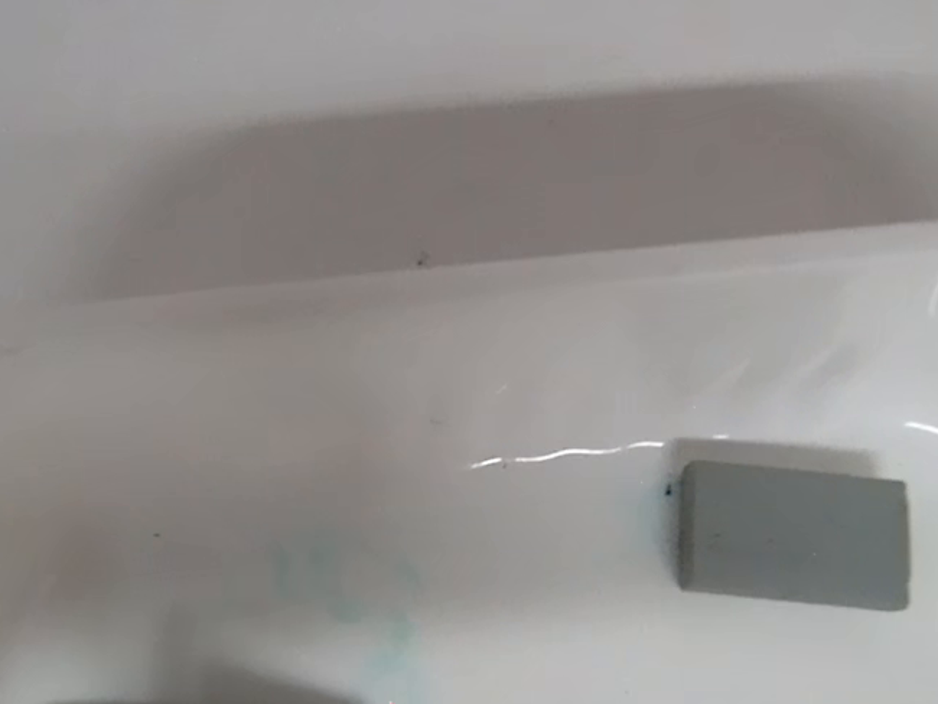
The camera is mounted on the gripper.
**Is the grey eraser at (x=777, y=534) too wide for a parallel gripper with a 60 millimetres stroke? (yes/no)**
no

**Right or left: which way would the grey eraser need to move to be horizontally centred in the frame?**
left

